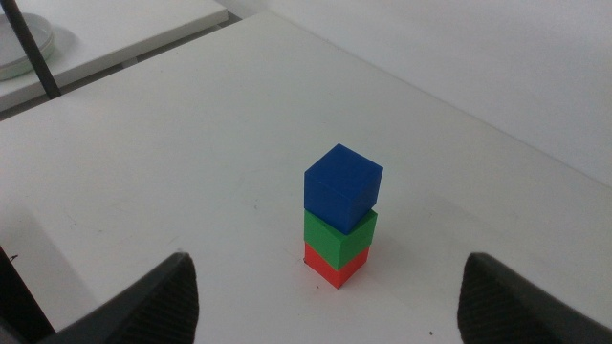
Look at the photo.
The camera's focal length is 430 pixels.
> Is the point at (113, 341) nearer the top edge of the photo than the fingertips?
no
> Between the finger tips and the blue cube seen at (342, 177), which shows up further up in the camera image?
the blue cube seen at (342, 177)
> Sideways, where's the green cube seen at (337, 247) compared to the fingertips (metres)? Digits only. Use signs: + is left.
-0.021
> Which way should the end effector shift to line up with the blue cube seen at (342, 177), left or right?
right
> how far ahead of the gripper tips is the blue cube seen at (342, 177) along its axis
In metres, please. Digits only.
0.244
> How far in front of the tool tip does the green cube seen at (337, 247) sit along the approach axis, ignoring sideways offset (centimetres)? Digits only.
25.4
